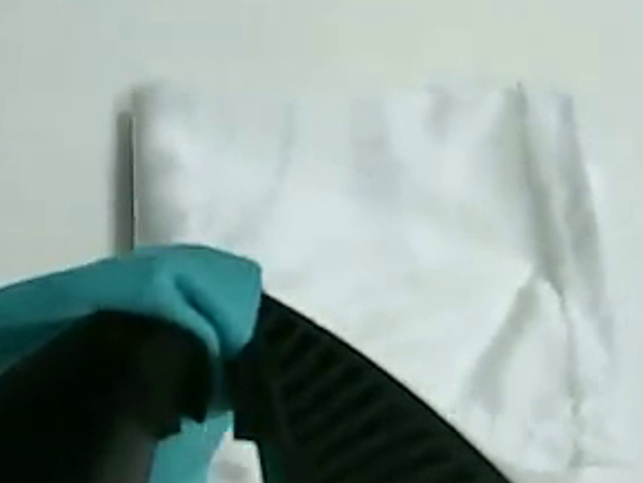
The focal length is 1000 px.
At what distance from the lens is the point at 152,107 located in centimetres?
33.8

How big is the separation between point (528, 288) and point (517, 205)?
0.100 ft

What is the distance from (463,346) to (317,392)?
21.6 cm

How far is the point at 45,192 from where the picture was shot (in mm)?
332

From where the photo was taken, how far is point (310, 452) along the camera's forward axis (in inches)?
4.14

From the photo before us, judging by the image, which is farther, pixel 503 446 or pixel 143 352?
pixel 503 446

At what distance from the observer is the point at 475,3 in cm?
40.4

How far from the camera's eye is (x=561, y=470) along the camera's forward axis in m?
0.32

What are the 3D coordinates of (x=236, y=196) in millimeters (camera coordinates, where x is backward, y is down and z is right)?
(-329, -15, -28)

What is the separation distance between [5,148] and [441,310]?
15.6 centimetres

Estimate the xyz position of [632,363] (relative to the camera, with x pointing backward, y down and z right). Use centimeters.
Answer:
(-36.4, 4.2, 10.9)

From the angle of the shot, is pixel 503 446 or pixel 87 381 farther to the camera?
pixel 503 446

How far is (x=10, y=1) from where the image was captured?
35.4 centimetres

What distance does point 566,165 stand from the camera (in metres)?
0.35

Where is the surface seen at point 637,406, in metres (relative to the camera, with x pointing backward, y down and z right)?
(-0.358, 0.056, 0.108)

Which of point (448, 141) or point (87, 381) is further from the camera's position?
point (448, 141)

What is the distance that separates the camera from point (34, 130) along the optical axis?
0.34 m

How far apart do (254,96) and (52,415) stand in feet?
0.85

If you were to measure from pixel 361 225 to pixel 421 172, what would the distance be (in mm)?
33

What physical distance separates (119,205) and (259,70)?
76 mm

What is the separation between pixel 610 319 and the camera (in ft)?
1.11
